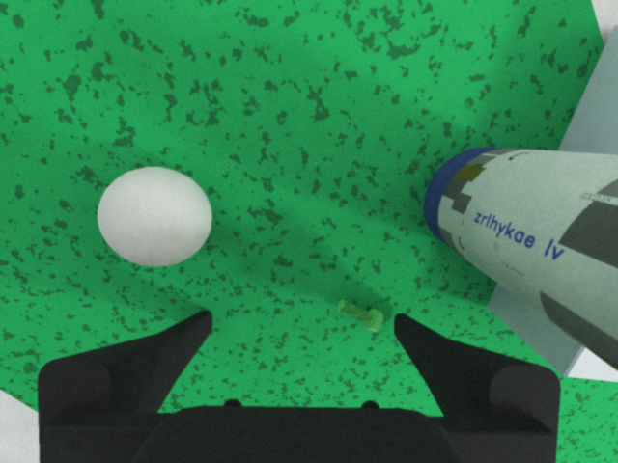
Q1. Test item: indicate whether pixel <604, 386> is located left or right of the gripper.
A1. Going by the photo, right.

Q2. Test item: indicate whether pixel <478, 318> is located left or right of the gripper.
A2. Going by the photo, right.

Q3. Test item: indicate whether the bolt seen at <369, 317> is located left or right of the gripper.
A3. Going by the photo, right.

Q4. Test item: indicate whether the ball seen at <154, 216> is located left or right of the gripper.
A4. Going by the photo, left.

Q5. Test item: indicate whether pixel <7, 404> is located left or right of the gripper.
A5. Going by the photo, left.

